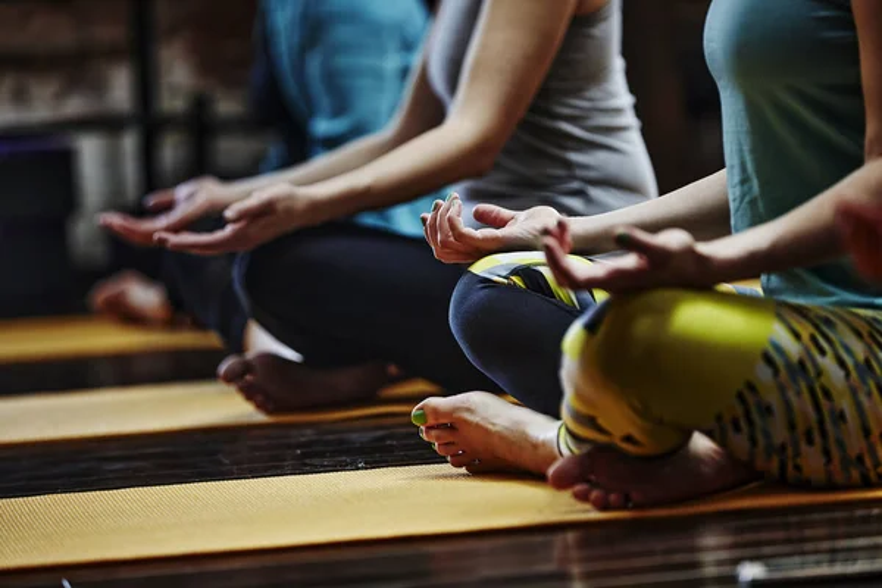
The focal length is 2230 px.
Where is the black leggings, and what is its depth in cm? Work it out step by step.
Pixel: (357, 303)
Opposite edges: (240, 259), (499, 388)
Size in the image = √((499 − 240)² + (388 − 259)²) = 289 px
Real size ≈ 33.0 cm
Distance = focal length × real size / size in the image = 2230 × 33.0 / 289 = 254.6 cm
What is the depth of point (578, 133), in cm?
234.6
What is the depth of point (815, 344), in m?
1.828
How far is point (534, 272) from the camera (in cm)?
206.7
